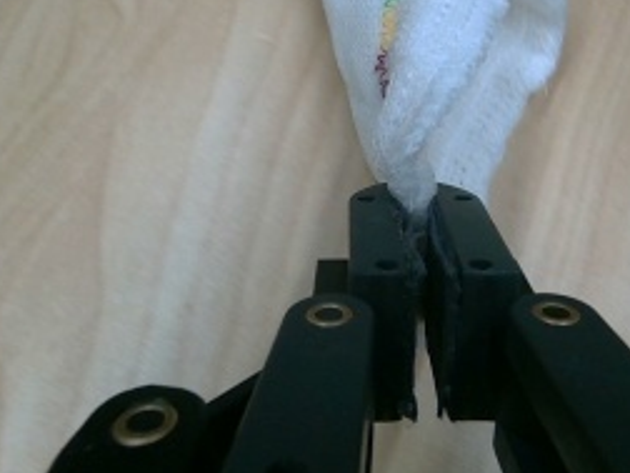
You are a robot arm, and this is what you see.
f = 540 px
Can you tell how far the surface at (431,178) is from the camera? A rough figure will do. Spell it out.
Eleven centimetres.

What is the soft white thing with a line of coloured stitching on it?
A piece of white fabric

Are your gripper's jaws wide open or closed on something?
They are closed on something.

what depth is the cloth at pixel (443,58) at
A rough figure will do. Spell it out.
Eleven centimetres.

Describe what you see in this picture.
A black two-fingered gripper is pinching a piece of white fabric with some coloured stitching above a pale wood-grain surface.

Is the surface at (288,151) nearer to the camera than the surface at (453,78), or the other way round?
The surface at (453,78).

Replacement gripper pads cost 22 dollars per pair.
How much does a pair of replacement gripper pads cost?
22 dollars

Estimate the distance between the camera and the surface at (391,431). A rough figure will do. Spell it out.
Eleven centimetres.

